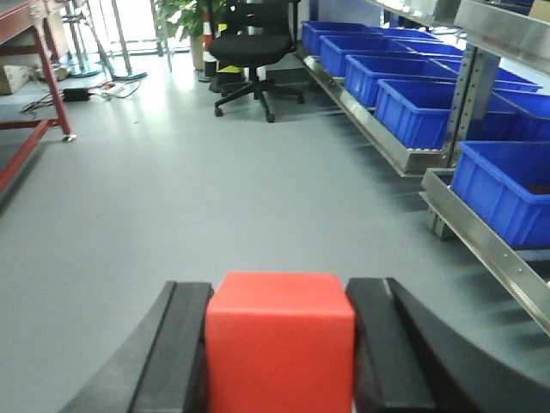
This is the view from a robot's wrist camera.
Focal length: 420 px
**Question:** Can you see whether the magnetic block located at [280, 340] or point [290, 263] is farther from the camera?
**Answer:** Probably point [290, 263].

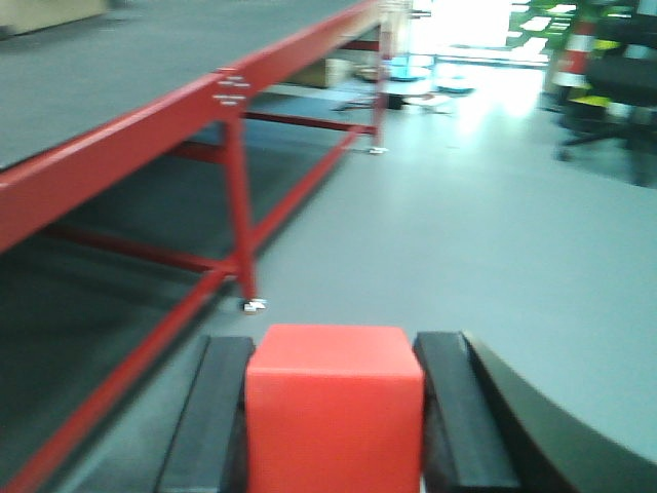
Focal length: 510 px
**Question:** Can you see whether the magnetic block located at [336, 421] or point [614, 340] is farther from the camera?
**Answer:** Probably point [614, 340].

